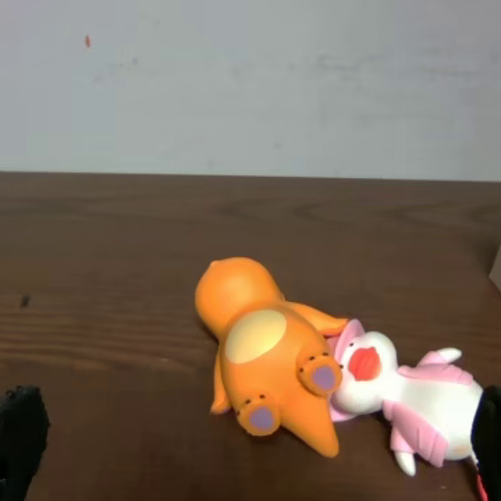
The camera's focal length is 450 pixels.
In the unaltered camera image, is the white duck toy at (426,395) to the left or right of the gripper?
right
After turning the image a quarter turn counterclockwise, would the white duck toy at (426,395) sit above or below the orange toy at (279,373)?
above
